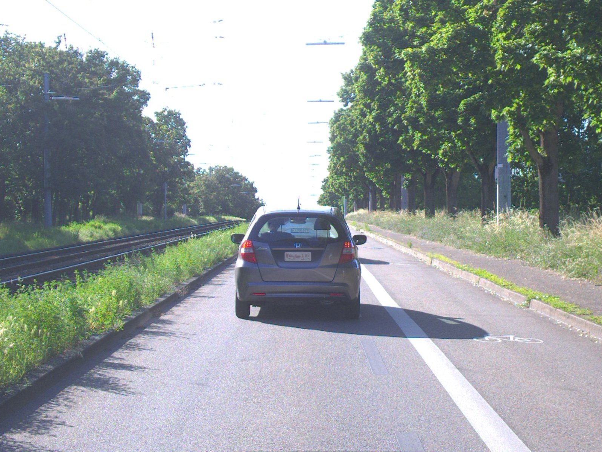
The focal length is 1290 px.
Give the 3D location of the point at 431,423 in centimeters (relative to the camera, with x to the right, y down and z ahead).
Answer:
(93, 140, 918)

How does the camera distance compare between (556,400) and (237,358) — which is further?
(237,358)

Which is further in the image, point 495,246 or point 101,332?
point 495,246

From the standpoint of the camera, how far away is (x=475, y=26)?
3048 centimetres

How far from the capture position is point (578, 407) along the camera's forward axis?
10.1 meters

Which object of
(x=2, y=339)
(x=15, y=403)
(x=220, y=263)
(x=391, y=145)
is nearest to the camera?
(x=15, y=403)

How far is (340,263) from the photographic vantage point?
16074 mm

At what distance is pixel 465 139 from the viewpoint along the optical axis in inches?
1942

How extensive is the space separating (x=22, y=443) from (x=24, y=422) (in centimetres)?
90

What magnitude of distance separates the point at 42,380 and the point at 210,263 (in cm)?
1653

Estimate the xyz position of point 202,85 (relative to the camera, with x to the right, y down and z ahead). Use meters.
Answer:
(-3.39, -4.82, 44.57)

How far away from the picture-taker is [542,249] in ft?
97.1

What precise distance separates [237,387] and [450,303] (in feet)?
32.4

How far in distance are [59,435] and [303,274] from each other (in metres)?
7.61

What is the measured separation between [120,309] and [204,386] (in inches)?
133

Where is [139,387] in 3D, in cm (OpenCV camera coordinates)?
(-136, 134, 1081)

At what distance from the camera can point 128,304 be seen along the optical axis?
1568cm

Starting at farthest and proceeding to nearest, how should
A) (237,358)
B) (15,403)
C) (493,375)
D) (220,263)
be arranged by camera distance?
(220,263) > (237,358) > (493,375) > (15,403)

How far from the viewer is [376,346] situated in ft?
45.9

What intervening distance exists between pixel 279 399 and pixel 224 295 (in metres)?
11.2

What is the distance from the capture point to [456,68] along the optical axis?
99.8ft

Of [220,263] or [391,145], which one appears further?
[391,145]

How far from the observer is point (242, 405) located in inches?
389
